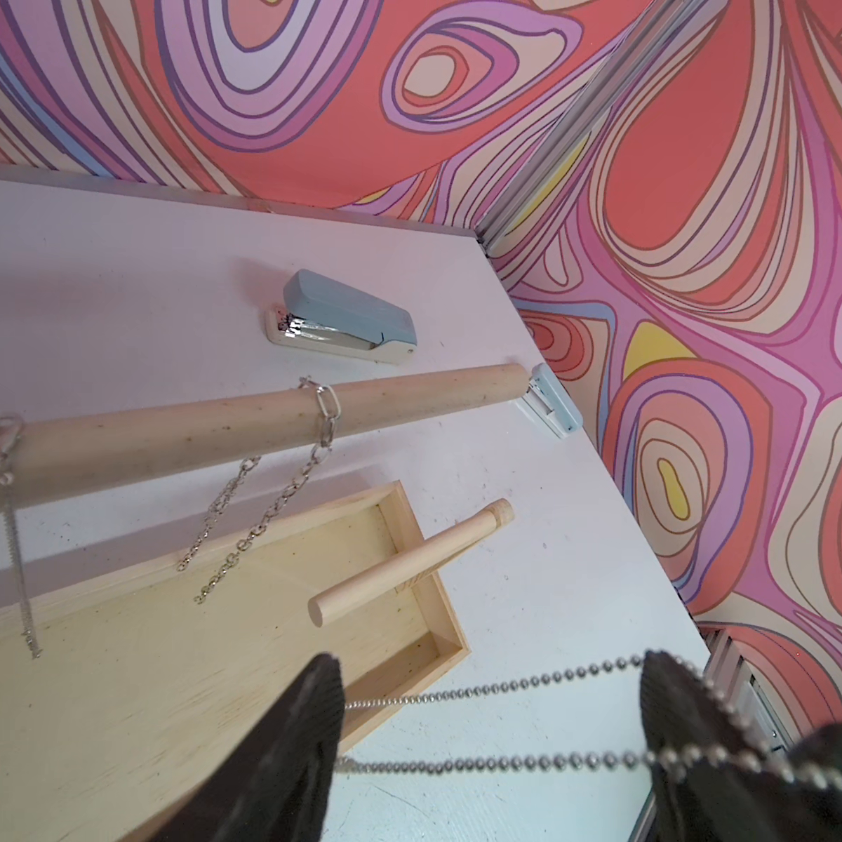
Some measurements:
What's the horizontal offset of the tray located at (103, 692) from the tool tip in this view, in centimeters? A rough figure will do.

left 22

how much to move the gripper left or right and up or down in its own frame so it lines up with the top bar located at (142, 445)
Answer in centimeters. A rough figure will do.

left 9; up 3

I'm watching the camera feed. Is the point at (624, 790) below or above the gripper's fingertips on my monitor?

below

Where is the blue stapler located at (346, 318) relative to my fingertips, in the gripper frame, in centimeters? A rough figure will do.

left 14; down 4; forward 38

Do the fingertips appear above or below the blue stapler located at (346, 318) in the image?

below

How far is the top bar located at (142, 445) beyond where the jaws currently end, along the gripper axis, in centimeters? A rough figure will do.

4

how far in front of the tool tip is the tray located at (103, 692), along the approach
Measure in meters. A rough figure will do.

0.11

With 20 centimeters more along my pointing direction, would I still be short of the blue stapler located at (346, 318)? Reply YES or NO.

YES

